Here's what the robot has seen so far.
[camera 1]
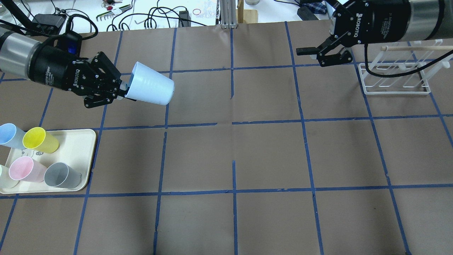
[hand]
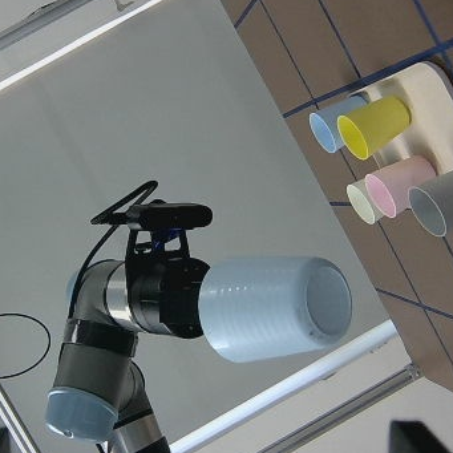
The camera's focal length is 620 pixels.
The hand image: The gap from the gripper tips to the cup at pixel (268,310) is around 0.336 m.
